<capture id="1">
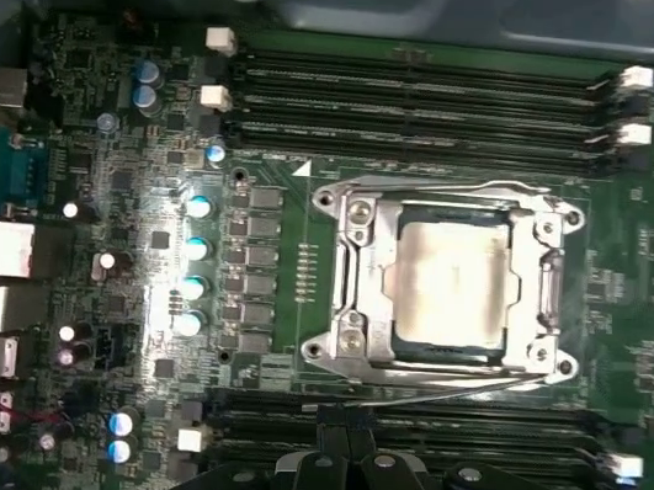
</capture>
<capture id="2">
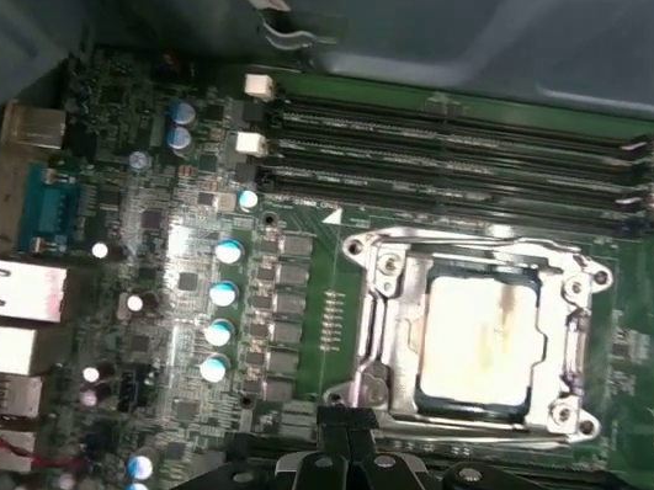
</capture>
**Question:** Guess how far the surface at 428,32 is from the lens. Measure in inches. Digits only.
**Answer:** 6.0

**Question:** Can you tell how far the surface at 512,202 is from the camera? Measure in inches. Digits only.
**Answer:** 7.3

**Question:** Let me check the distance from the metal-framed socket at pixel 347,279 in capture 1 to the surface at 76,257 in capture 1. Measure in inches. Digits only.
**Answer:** 3.9

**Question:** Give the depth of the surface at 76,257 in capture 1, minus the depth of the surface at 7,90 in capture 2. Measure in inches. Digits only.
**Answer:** 2.1

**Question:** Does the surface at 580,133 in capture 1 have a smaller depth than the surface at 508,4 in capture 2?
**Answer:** No.

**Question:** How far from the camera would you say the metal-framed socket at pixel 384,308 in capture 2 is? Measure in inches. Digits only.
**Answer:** 7.0

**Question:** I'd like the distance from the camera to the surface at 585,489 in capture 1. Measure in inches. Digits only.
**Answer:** 7.0

